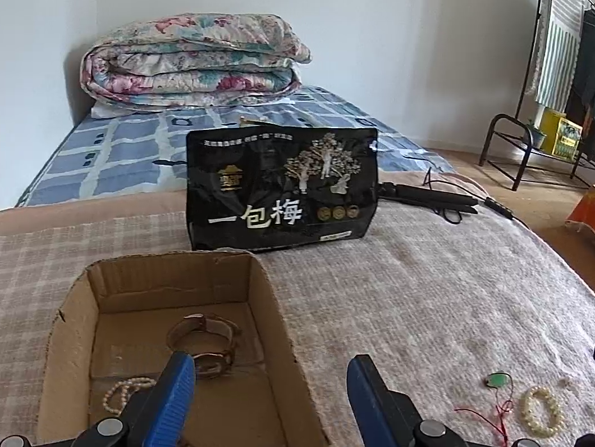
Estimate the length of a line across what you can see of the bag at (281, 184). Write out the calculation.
True size ≈ 14.5 cm
Edges: (281, 125), (282, 249)
Size in the image = √((282 - 281)² + (249 - 125)²) = 124 px
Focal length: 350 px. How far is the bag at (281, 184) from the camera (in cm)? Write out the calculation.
Distance = focal length × true size / size in the image = 350 × 14.5 / 124 = 40.9 cm
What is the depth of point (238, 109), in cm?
101.1
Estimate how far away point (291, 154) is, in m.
0.371
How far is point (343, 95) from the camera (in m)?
1.583
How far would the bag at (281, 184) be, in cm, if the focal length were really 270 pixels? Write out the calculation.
Distance = focal length × true size / size in the image = 270 × 14.5 / 124 = 31.6 cm
